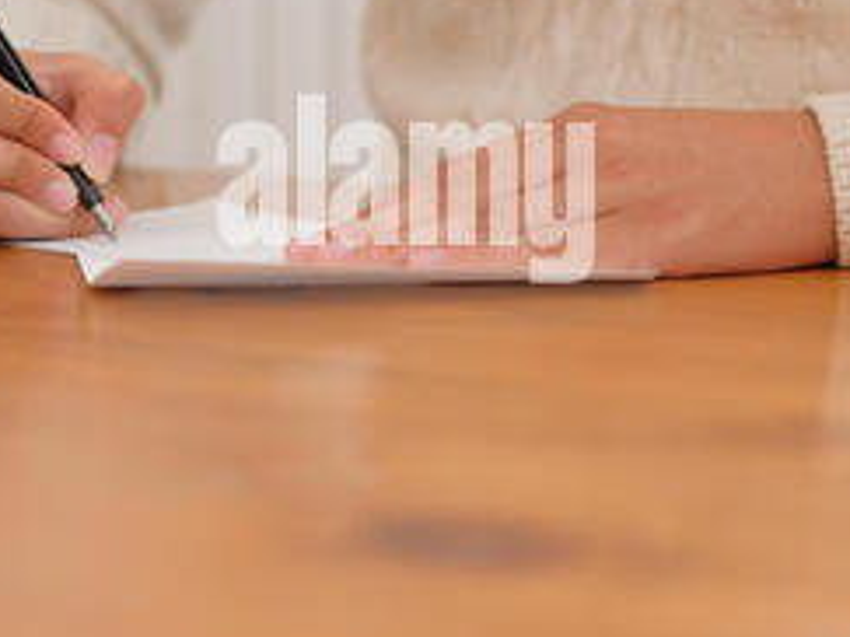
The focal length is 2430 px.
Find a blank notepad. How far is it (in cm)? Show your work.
Pixel: (246, 264)
Edge pixels: (15, 243), (652, 278)
Span in the image = √((652 - 15)² + (278 - 243)²) = 638 px
Real span ≈ 20.0 cm
Depth = focal length · real span / span in the image = 2430 · 20.0 / 638 = 76.2 cm
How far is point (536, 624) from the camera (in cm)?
49.2
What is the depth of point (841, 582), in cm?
51.0
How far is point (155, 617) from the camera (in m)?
0.491
